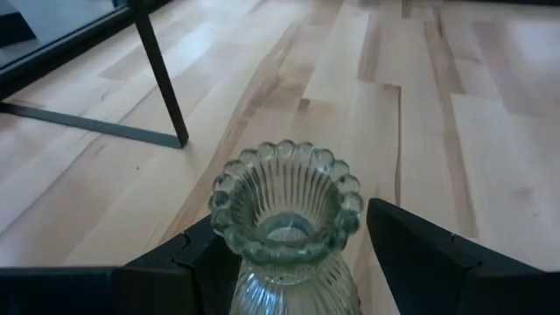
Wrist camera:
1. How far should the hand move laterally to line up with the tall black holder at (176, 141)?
Probably 3.7 inches left.
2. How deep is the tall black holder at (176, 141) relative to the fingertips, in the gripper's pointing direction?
Approx. 4.6 inches.
